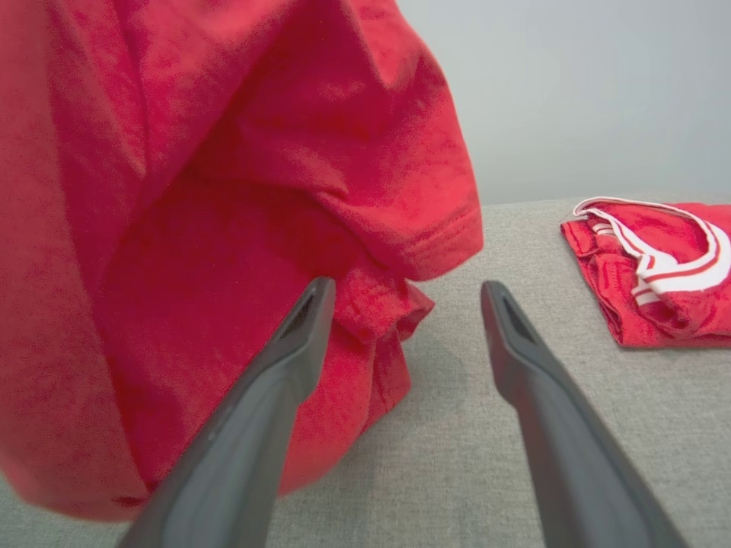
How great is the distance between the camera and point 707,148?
0.542m

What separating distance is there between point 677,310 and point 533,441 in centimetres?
17.5

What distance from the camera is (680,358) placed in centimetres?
19.0

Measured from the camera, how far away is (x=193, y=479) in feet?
0.192

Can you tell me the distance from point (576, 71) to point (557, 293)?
0.470 meters

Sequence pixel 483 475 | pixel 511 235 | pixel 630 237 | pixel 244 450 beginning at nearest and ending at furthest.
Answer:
pixel 244 450 < pixel 483 475 < pixel 630 237 < pixel 511 235

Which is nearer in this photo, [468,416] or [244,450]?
[244,450]

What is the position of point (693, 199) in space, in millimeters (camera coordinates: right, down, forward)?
(339, -77, 339)

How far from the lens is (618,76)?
0.520 meters

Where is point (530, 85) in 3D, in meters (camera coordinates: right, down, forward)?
(0.262, -0.302, 0.557)

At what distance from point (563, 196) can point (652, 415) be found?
0.565 meters

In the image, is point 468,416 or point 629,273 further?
point 629,273

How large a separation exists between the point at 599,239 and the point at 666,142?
0.488 meters

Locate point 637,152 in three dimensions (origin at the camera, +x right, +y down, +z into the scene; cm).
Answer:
(46.3, -20.9, 57.2)

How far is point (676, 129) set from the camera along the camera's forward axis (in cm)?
53.9

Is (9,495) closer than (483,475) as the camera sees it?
No

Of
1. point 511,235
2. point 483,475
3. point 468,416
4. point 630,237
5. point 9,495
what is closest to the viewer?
point 483,475

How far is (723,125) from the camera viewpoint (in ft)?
1.701

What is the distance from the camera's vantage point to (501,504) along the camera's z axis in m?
0.157

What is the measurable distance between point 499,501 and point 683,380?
0.123 metres

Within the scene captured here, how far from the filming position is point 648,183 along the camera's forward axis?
590 millimetres

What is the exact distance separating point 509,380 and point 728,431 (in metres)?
0.171

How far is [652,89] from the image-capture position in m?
0.517
